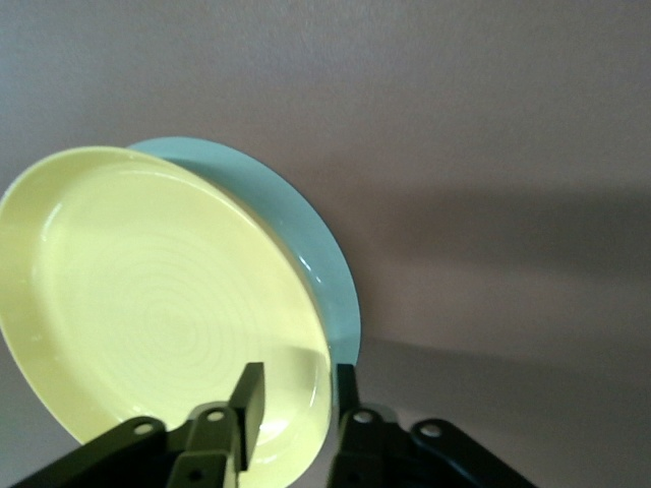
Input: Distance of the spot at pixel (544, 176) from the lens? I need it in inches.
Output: 5.7 inches
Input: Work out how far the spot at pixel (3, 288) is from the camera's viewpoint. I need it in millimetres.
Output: 202 millimetres
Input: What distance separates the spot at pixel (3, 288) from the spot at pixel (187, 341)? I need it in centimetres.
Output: 9.9 centimetres
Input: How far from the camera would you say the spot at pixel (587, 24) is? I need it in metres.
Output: 0.128 metres
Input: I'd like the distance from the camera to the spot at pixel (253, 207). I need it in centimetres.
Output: 17.6 centimetres
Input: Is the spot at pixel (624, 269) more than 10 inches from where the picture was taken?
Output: no
